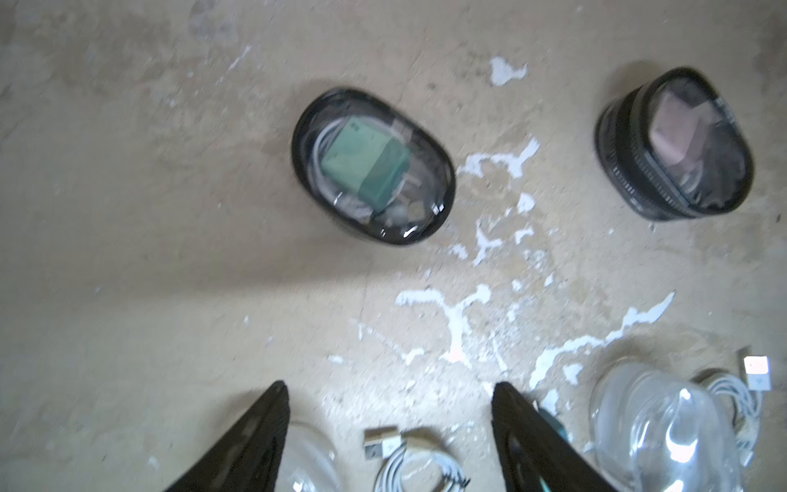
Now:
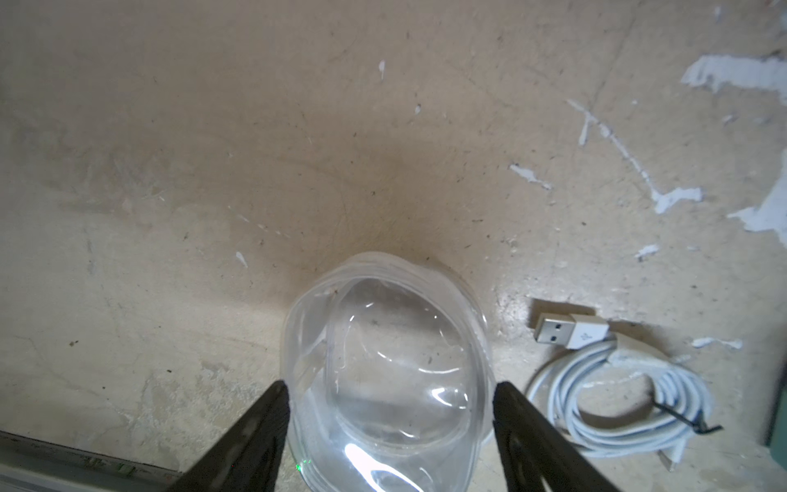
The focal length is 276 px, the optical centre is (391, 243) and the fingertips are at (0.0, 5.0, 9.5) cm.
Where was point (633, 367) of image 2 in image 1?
[420, 459]
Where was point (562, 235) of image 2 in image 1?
[365, 388]
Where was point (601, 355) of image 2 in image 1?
[400, 457]
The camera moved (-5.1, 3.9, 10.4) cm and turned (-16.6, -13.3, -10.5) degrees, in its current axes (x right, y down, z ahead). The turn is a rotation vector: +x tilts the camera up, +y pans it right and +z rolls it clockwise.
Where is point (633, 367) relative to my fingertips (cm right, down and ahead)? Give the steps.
In image 1: (420, 459)
Lens distortion: small
Corrected for the turn = (420, 459) rotated by (16.6, 13.3, 10.5) degrees = (448, 363)
Parallax in x = 448 - 633 = -185 px
Pixels from centre = 448 - 391 = 57 px
Depth = (focal length * move right - pixels from centre * move ahead) / parallax = (276 * (-5.1) - 57 * 10.4) / (-185) = (-1407.6 - 592.8) / (-185) = -2000.4 / (-185) = 10.8 cm
Right of the camera ~ 9.5 cm
Down from the camera ~ 4.6 cm
From the fingertips = (right, down, depth) - fingertips = (9.5, 4.6, 10.8) - (0.0, 5.0, 9.5) = (9.5, -0.4, 1.3) cm
Between the fingers? no
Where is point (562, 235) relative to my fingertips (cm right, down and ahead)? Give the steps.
In image 1: (365, 388)
Lens distortion: small
Corrected for the turn = (365, 388) rotated by (16.6, 13.3, 10.5) degrees = (412, 296)
Parallax in x = 412 - 562 = -150 px
Pixels from centre = 412 - 391 = 21 px
Depth = (focal length * move right - pixels from centre * move ahead) / parallax = (276 * (-5.1) - 21 * 10.4) / (-150) = (-1407.6 - 218.4) / (-150) = -1626 / (-150) = 10.8 cm
Right of the camera = (x - centre x) * depth / focal length = (562 - 391) * 10.8 / 276 = 6.7 cm
Down from the camera = (y - centre y) * depth / focal length = (235 - 243) * 10.8 / 276 = -0.3 cm
From the fingertips = (right, down, depth) - fingertips = (6.7, -0.3, 10.8) - (0.0, 5.0, 9.5) = (6.7, -5.3, 1.3) cm
Between the fingers? no
